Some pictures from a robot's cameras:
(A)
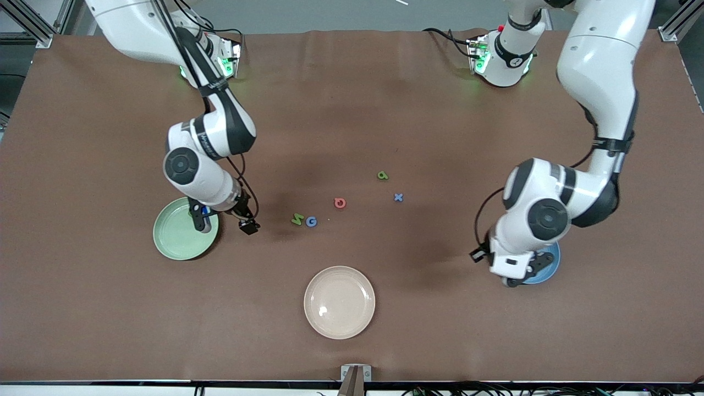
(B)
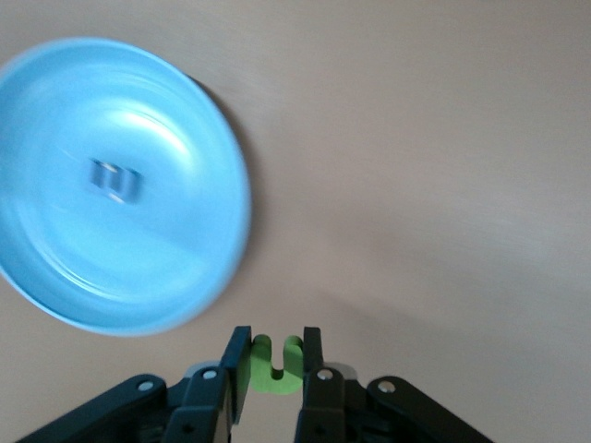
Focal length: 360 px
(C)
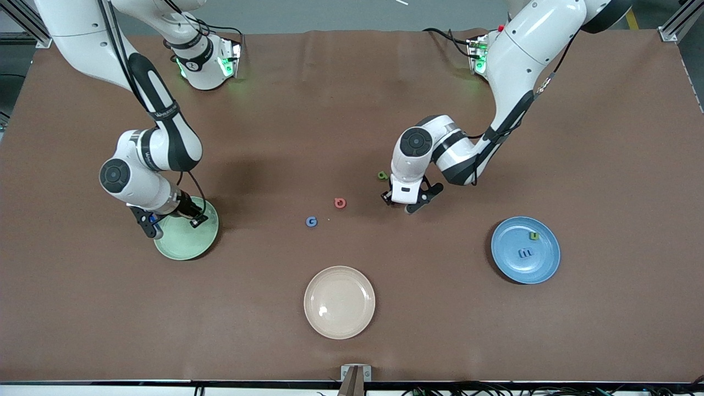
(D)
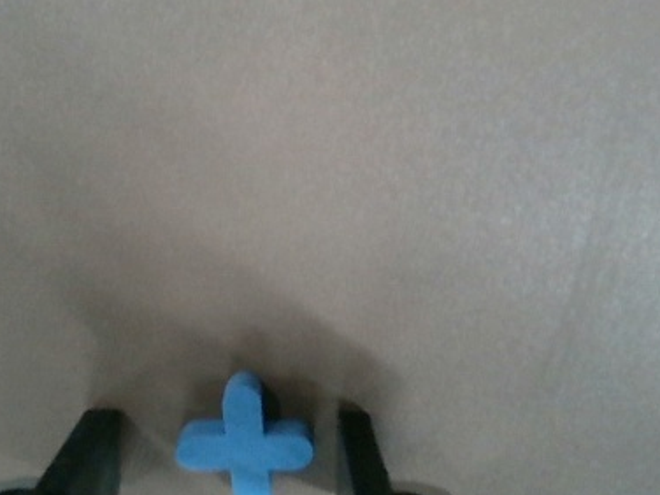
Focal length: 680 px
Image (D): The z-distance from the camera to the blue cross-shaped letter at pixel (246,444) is 0.15 m.
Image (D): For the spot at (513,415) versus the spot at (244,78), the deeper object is the spot at (513,415).
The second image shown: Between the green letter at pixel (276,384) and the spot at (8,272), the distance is 0.23 m.
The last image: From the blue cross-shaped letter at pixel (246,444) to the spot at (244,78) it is 0.08 m.
